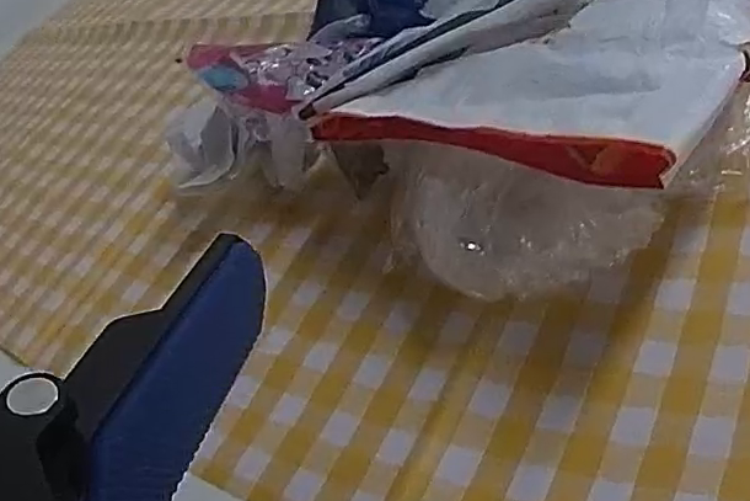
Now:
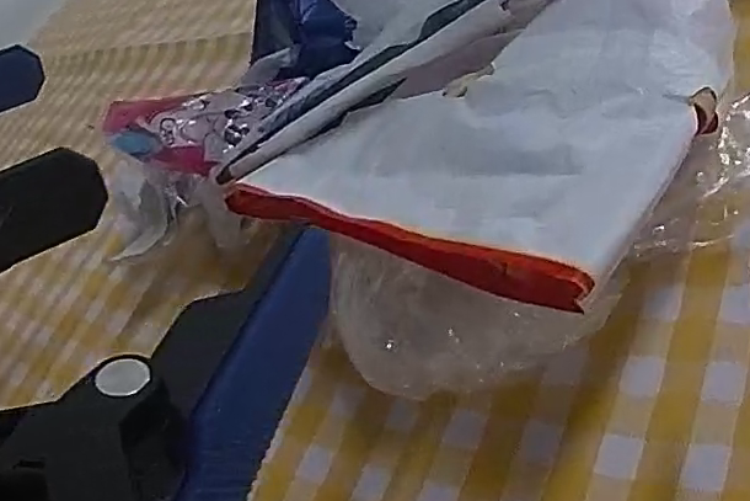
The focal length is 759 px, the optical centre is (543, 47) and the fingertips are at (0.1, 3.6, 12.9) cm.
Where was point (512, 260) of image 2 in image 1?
[605, 149]
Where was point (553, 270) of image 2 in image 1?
[644, 149]
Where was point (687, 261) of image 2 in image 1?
[712, 207]
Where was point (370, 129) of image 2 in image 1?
[449, 77]
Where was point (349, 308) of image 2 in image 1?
[437, 215]
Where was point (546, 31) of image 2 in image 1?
out of view
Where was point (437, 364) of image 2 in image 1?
[508, 269]
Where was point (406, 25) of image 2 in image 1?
out of view
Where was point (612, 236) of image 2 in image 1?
[683, 133]
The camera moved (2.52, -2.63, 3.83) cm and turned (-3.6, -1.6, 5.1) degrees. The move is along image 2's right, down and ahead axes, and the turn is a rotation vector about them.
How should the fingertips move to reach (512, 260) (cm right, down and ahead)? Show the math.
Same point in image 1: (605, 149)
Lens distortion: small
Corrected for the turn = (605, 149) rotated by (3.6, 1.6, -5.1) degrees = (633, 94)
Shift in y = 94 − 260 = -166 px
Pixels from centre = 94 − 47 = 47 px
Depth = (focal length × move down − pixels from centre × move ahead) / shift = (759 × (-2.63) − 47 × 3.83) / (-166) = (-1996.17 − 180.01) / (-166) = -2176.18 / (-166) = 13.1 cm
Right of the camera = (x − centre x) × depth / focal length = (512 − 543) × 13.1 / 759 = -0.5 cm
Down from the camera = (y − centre y) × depth / focal length = (260 − 47) × 13.1 / 759 = 3.7 cm
Offset = (right, down, depth) − fingertips = (-0.5, 3.7, 13.1) − (0.1, 3.6, 12.9) = (-0.6, 0.1, 0.2) cm
Between the fingers? yes
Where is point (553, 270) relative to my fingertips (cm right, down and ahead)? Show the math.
Same point in image 1: (644, 149)
Lens distortion: small
Corrected for the turn = (644, 149) rotated by (3.6, 1.6, -5.1) degrees = (672, 91)
Shift in y = 91 − 270 = -179 px
Pixels from centre = 91 − 47 = 44 px
Depth = (focal length × move down − pixels from centre × move ahead) / shift = (759 × (-2.63) − 44 × 3.83) / (-179) = (-1996.17 − 168.52) / (-179) = -2164.69 / (-179) = 12.1 cm
Right of the camera ≈ 0.2 cm
Down from the camera ≈ 3.7 cm
Offset = (right, down, depth) − fingertips = (0.2, 3.7, 12.1) − (0.1, 3.6, 12.9) = (0.1, 0.1, -0.8) cm
Between the fingers? yes
